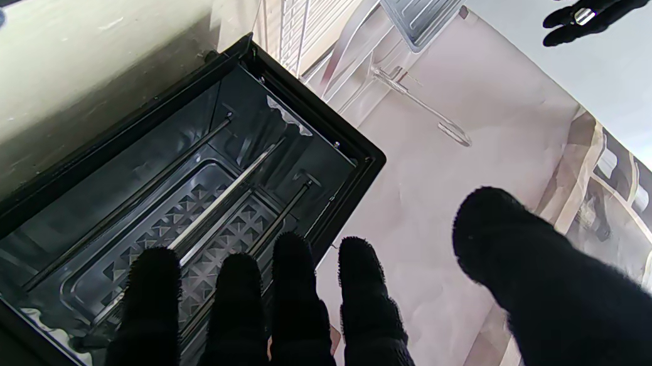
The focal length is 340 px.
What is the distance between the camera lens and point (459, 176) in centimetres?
76.7

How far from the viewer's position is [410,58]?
0.83 m

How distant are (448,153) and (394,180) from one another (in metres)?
0.16

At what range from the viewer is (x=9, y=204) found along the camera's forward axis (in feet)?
0.63

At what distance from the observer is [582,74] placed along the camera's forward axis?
1004 millimetres

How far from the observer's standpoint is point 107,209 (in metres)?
0.34

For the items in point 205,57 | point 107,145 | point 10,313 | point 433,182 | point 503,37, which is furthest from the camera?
point 503,37

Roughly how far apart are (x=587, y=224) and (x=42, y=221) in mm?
986

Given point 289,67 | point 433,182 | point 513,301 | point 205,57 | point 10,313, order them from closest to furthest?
point 513,301 < point 10,313 < point 205,57 < point 289,67 < point 433,182

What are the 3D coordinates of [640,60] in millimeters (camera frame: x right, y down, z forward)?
(851, -332, 916)

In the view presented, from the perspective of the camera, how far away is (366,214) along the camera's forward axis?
0.68m

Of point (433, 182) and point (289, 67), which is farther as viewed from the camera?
point (433, 182)

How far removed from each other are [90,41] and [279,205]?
275 millimetres

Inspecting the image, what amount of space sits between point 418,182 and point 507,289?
0.69 meters

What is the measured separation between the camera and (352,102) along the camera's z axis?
29.64 inches

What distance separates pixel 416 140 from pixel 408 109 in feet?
0.25

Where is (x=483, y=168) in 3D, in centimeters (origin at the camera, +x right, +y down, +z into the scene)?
(36.3, -3.4, 79.0)

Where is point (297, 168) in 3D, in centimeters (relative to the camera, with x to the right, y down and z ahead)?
(-3.1, -1.5, 37.0)

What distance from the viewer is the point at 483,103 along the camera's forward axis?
84.8cm

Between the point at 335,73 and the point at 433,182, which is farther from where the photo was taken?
the point at 433,182

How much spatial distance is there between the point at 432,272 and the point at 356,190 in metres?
0.47

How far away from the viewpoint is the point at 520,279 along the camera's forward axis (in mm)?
66
